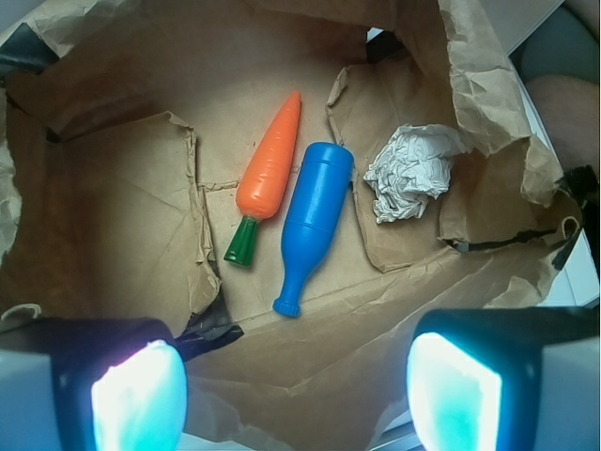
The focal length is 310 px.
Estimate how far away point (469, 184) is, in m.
0.191
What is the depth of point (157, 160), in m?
0.214
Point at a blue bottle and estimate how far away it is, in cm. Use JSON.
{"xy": [312, 215], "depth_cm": 19.0}
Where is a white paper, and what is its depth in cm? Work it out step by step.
Location: (410, 172)
Edge pixels: (376, 220), (446, 127)
Apparent size = √((446 - 376)² + (220 - 127)²) = 116 px
Physical size ≈ 7.0 cm
Depth = focal length × physical size / apparent size = 310 × 7.0 / 116 = 18.7 cm
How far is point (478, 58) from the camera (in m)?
0.128
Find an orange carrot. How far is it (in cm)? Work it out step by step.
Location: (270, 174)
Edge pixels: (246, 171), (286, 184)
Apparent size = √((286 - 246)² + (184 - 171)²) = 42 px
Physical size ≈ 2.8 cm
Depth = focal length × physical size / apparent size = 310 × 2.8 / 42 = 20.7 cm
